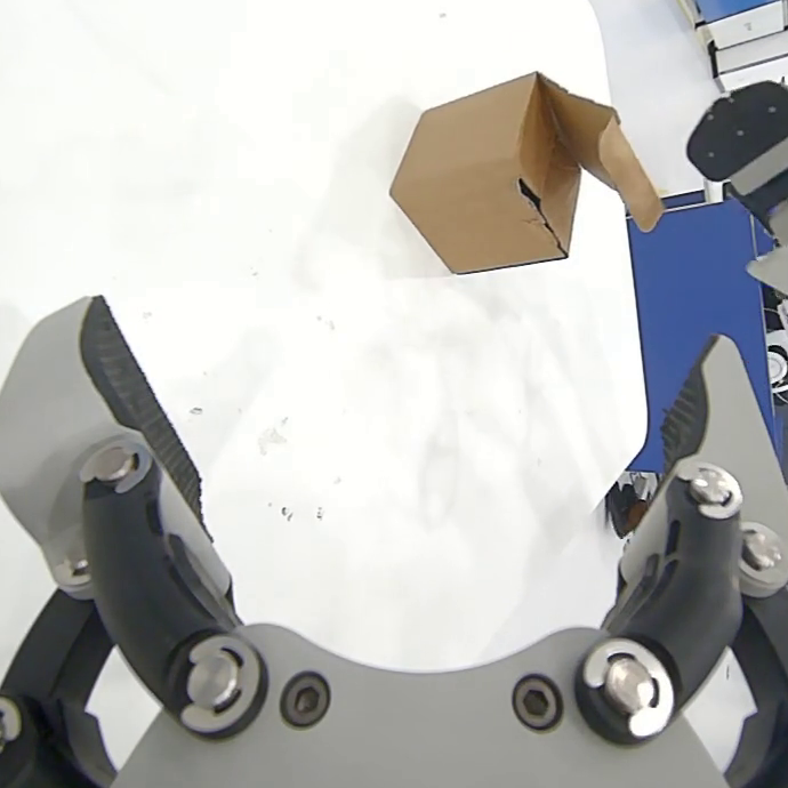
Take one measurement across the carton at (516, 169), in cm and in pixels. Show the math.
Physical span ≈ 10.8 cm
Edges: (487, 87), (549, 261)
Span in the image = √((549 - 487)² + (261 - 87)²) = 185 px
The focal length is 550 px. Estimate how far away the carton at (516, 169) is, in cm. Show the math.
Distance from the camera = focal length · physical span / span in the image = 550 · 10.8 / 185 = 32.1 cm
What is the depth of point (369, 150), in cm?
31.3
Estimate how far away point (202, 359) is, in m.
0.216
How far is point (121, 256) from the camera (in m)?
0.193
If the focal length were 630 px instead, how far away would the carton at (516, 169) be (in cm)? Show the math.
Distance from the camera = focal length · physical span / span in the image = 630 · 10.8 / 185 = 36.8 cm
